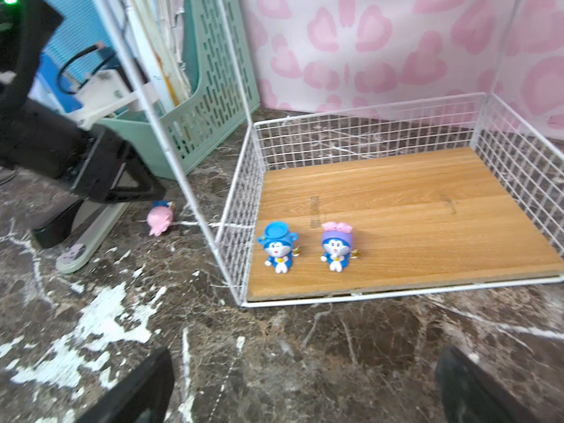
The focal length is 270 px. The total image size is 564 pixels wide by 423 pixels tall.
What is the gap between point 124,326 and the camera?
0.282 metres

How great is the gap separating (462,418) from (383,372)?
0.145m

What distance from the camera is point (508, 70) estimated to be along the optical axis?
371mm

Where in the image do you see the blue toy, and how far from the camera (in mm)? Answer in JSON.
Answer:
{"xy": [277, 247], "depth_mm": 250}

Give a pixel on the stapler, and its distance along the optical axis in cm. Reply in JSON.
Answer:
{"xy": [85, 240], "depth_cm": 35.8}

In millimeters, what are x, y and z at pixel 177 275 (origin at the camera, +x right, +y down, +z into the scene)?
(-113, 66, 314)

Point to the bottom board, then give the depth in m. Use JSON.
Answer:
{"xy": [402, 215], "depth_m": 0.295}

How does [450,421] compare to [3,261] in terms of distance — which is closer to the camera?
[450,421]

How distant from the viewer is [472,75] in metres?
0.395

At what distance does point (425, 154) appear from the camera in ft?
1.184

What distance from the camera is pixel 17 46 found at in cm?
21.3

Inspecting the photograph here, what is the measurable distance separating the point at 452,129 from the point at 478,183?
0.484 feet

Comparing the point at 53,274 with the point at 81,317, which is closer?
the point at 81,317

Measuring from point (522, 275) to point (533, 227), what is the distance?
0.195ft

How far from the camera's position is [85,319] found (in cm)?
29.7

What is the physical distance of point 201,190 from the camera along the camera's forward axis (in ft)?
1.364

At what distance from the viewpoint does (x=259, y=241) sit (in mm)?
262

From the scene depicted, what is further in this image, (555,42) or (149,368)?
(555,42)

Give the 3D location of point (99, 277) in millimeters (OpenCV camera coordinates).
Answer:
(-208, 70, 333)

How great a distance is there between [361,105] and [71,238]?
488 millimetres
